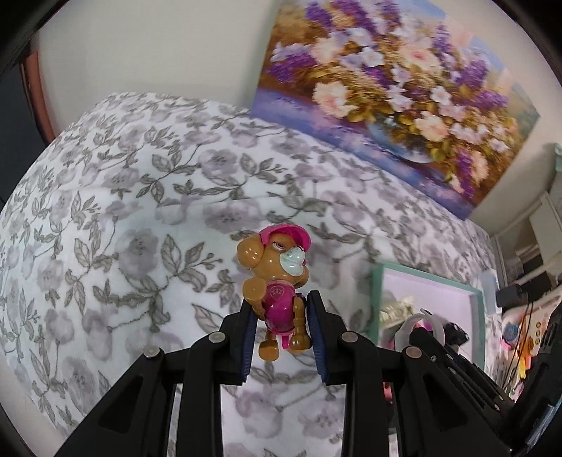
Depth ordering question: the floral bedspread at (x=123, y=211) in front of the surface at (x=308, y=164) relative to the camera? True or false?

True.

Does the surface at (x=326, y=274) or the surface at (x=405, y=134) sit farther from the camera?

It's the surface at (x=405, y=134).

Does the gap between the lens and the surface at (x=381, y=181) exceed 19 cm? True or false?

True.

Calculate the distance from the floral bedspread at (x=123, y=211) to the surface at (x=308, y=164).

30.9 cm or so.

Tell me the distance between the camera and the surface at (x=268, y=289).

Maybe 10.9 cm.

From this vantage point, how far off is the surface at (x=244, y=217)?

Roughly 28.2 cm.

Depth of the surface at (x=328, y=191) from the viewer?

Depth: 33.9 cm.

